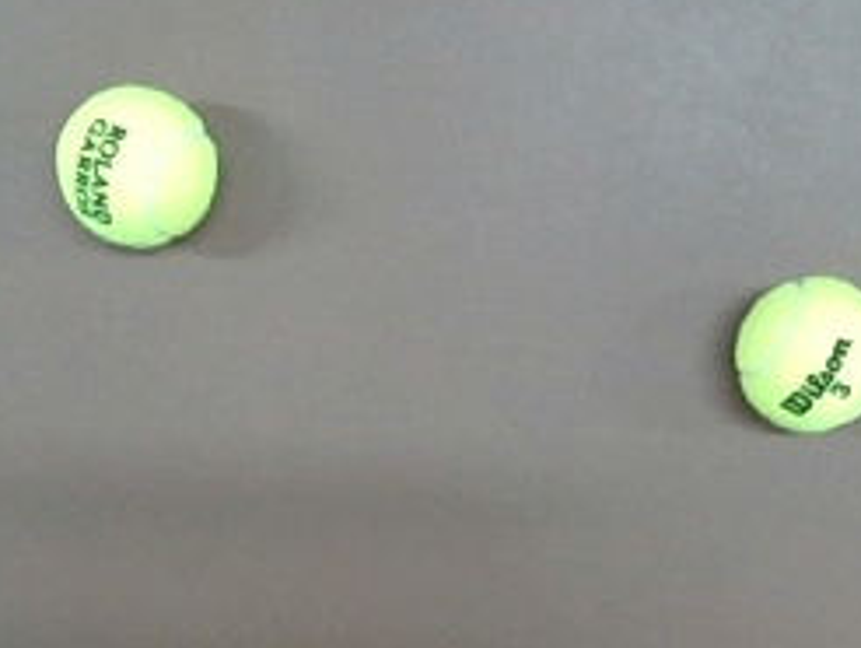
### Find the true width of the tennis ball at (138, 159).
About 2.6 in.

